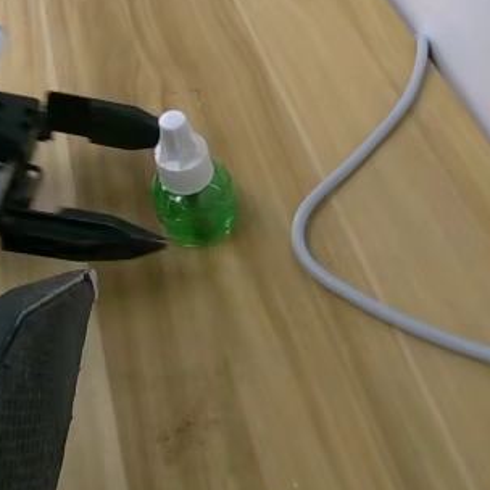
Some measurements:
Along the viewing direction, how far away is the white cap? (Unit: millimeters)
307 mm
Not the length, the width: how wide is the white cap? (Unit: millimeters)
26 mm
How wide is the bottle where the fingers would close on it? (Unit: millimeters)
40 mm
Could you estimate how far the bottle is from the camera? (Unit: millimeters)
321 mm
